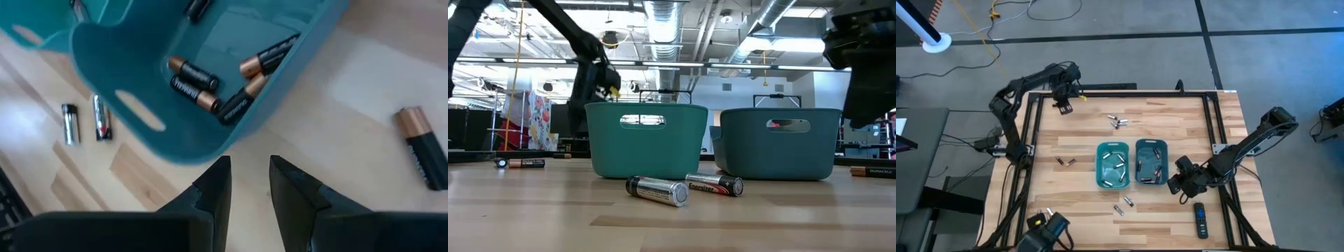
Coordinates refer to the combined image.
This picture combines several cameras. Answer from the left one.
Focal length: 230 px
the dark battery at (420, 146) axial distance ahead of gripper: 2.1 centimetres
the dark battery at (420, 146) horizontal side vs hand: Right
